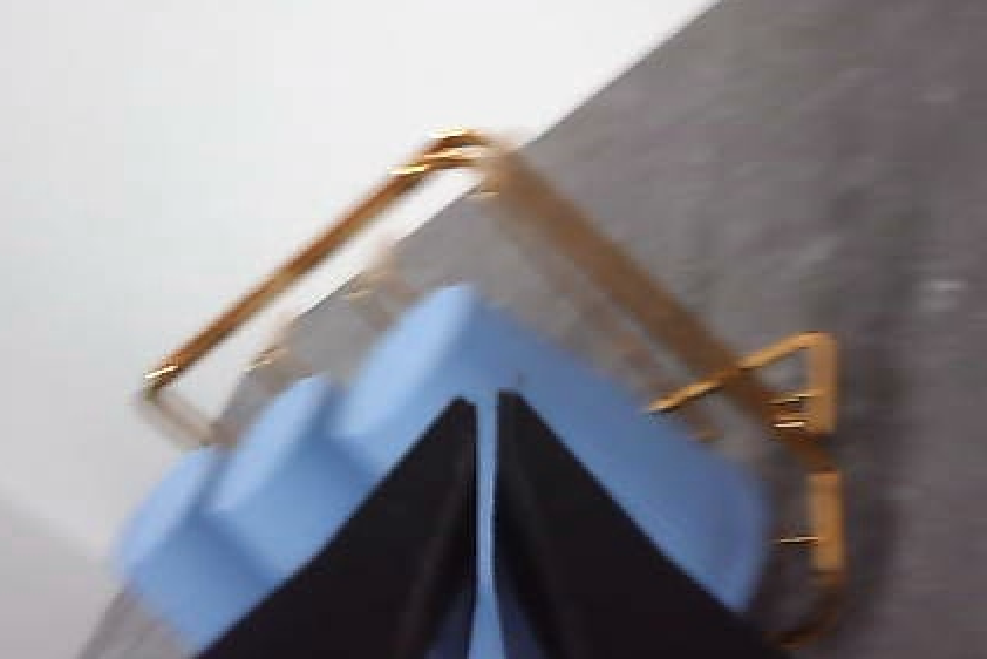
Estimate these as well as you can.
- Is the robot's tool lined up with the rack at 488,160, allowing 20 millimetres of error?
1: No
2: Yes
- 1
- remaining TCP advance to the rack at 488,160?
1: 203 millimetres
2: 404 millimetres
- 1
